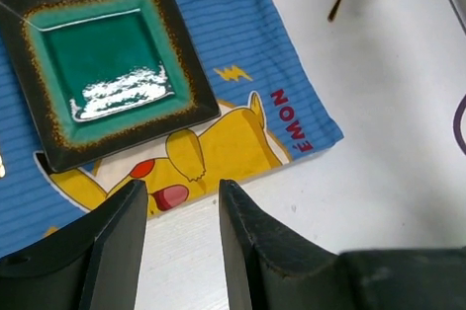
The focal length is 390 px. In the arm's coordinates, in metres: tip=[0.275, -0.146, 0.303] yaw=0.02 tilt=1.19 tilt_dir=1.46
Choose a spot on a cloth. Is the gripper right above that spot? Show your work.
Cloth: at (275, 122)
Where the gripper would land: (108, 230)
Error right in the picture ≈ 0.207 m
Error up in the picture ≈ 0.140 m
Picture right, in the arm's axes = (cos(yaw), sin(yaw)) = (cos(0.02), sin(0.02)) = (1.000, 0.020)
Picture up, in the arm's axes = (-sin(yaw), cos(yaw)) = (-0.020, 1.000)
Move = error right × picture right + error up × picture up = 0.207 × (1.000, 0.020) + 0.140 × (-0.020, 1.000) = (0.204, 0.144) m
New position = tip + move = (0.275, -0.146) + (0.204, 0.144) = (0.479, -0.002) m
Length of the move = √(0.204² + 0.144²) = 0.250 m
Lined up (within 0.02 m)? 0.250 ≥ 0.02, so no
